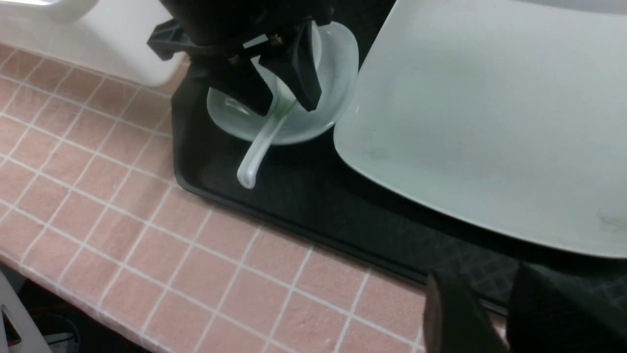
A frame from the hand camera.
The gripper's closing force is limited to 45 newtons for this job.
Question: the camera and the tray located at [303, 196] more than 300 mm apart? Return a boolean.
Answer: True

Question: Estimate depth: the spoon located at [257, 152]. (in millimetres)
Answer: 348

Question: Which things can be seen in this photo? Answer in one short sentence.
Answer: There is a black gripper, a white spoon, a small white bowl, a black tray, a large white dish and a pink checked surface.

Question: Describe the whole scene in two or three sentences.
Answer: A black gripper reaches down over a small white bowl with a white spoon in it. The bowl sits on a black tray beside a large white dish. Beneath the tray is a pink surface with a grid of white lines.

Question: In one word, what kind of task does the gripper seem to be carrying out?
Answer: Tableware-handling

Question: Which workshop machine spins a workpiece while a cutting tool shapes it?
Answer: A lathe

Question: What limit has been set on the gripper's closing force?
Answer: 45 newtons

